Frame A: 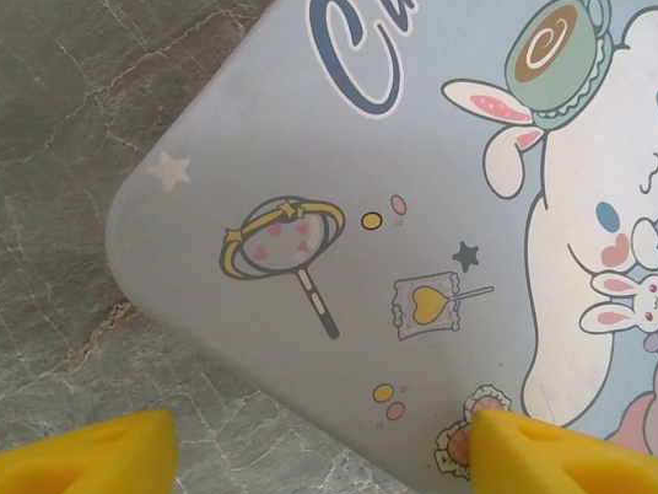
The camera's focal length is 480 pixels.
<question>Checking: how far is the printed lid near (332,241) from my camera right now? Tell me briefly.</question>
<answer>Around 0.090 m.</answer>
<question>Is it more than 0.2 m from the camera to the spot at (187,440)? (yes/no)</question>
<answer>No.</answer>
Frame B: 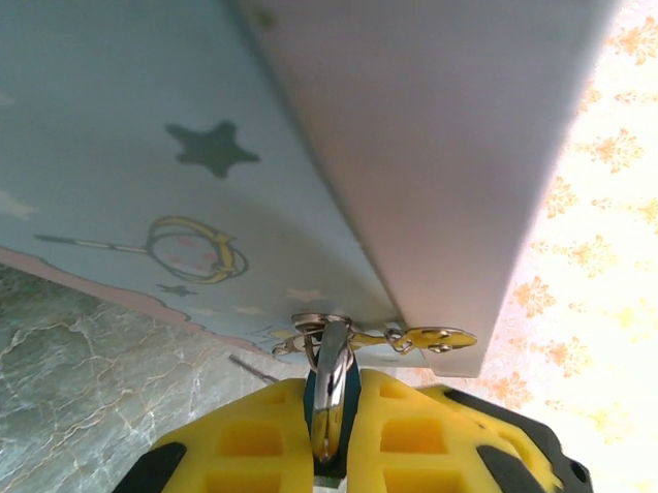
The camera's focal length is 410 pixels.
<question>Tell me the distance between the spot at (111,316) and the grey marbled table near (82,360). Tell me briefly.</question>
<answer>roughly 0.015 m</answer>
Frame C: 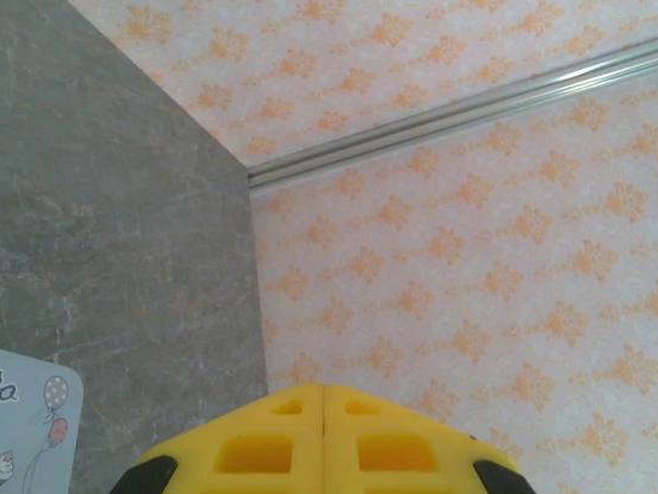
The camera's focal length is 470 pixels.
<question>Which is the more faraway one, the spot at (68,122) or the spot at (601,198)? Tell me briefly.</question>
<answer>Farther: the spot at (601,198)</answer>
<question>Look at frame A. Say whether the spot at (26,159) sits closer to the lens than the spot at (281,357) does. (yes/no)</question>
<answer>No.</answer>
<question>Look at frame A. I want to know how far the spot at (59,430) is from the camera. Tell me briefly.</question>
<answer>0.130 m from the camera.</answer>
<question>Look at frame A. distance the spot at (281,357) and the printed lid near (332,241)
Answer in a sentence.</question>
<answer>It's about 0.023 m.</answer>
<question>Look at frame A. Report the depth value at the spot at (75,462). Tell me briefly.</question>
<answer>Approximately 0.069 m.</answer>
